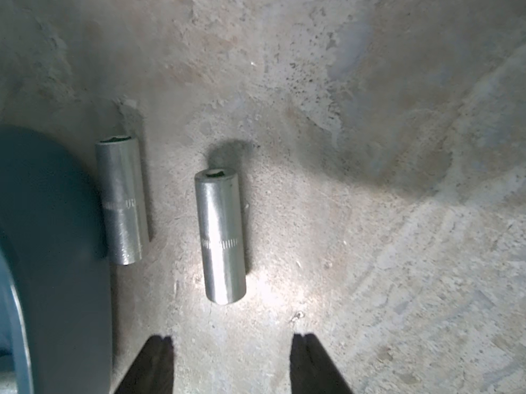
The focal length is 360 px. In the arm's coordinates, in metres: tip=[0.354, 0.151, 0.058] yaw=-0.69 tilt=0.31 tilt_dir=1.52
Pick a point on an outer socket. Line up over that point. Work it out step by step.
Outer socket: at (218, 197)
Going straight down, the gripper lands at: (245, 267)
Gap right in the image: about -0.009 m
Gap up in the image: about 0.027 m
Image right, in the arm's axes = (cos(yaw), sin(yaw)) = (cos(-0.69), sin(-0.69)) = (0.771, -0.637)
Image up, in the arm's axes = (-sin(yaw), cos(yaw)) = (0.637, 0.771)
Move = gap right * image right + gap up * image up = -0.009 * (0.771, -0.637) + 0.027 * (0.637, 0.771) = (0.010, 0.027) m
Goal = tip + move = (0.354, 0.151) + (0.010, 0.027) = (0.364, 0.178) m
Distance to move = sqrt(0.010^2 + 0.027^2) = 0.029 m
Lined up before the move (within 0.02 m)? 0.029 >= 0.02, so no
